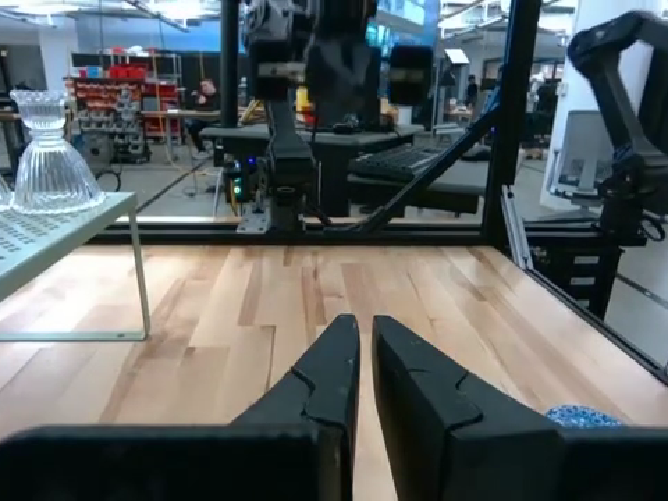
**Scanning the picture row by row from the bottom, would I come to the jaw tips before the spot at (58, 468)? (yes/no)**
No.

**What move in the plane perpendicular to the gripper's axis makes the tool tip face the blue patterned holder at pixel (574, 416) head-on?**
15.1 cm to the right and 14.3 cm down to line up with the blue patterned holder at pixel (574, 416).

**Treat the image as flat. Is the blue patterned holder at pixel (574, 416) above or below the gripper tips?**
In the image, the blue patterned holder at pixel (574, 416) is below the gripper tips.

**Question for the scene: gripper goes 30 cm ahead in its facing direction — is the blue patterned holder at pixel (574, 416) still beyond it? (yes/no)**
no

